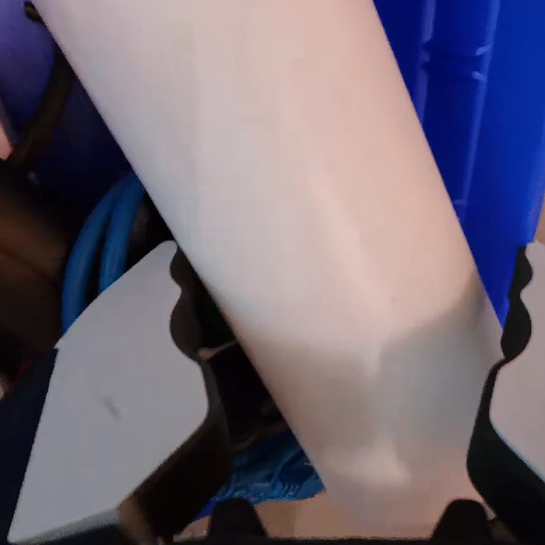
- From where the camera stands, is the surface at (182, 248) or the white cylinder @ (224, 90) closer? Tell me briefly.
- The white cylinder @ (224, 90) is in front.
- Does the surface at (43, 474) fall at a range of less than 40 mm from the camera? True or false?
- false
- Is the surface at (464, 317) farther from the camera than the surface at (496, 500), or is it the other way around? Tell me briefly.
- It would be the surface at (464, 317).
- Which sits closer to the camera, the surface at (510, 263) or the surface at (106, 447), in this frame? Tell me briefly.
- The surface at (106, 447).
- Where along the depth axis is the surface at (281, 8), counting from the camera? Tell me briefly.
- I'd estimate 83 mm.
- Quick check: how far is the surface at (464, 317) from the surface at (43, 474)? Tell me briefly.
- I'd say 90 mm.
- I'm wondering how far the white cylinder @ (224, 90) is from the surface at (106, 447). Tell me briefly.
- 64 mm or so.
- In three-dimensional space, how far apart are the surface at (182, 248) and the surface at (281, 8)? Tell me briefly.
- About 59 mm apart.
